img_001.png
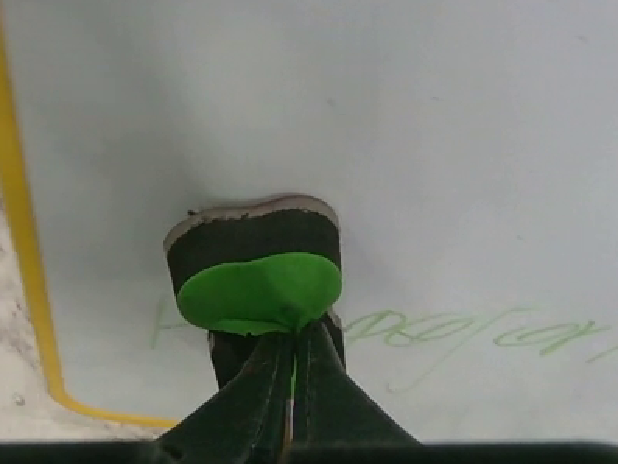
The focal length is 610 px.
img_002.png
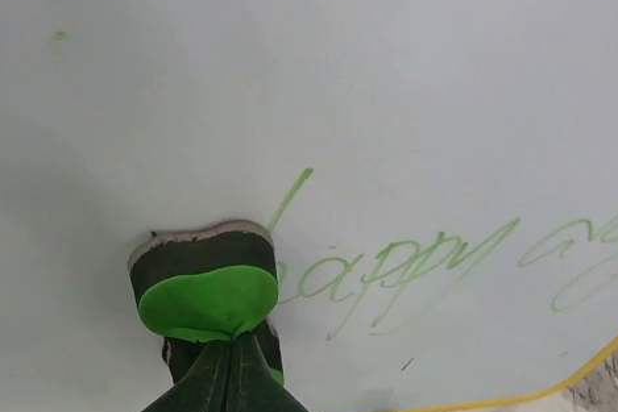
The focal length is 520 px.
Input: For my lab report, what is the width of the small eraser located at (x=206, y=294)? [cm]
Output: About 3.6 cm.
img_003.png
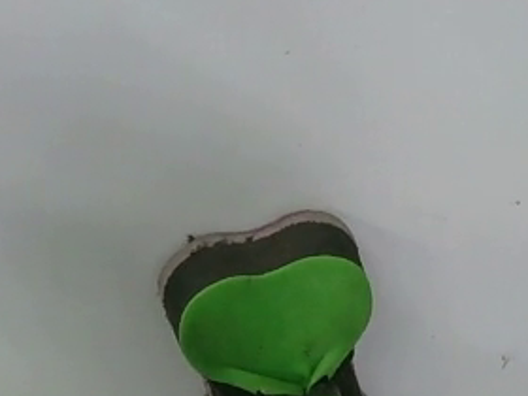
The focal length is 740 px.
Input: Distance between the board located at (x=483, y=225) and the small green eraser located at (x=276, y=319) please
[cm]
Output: About 4.7 cm.
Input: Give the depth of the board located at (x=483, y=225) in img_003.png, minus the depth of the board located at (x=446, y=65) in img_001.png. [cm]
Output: 4.6 cm.
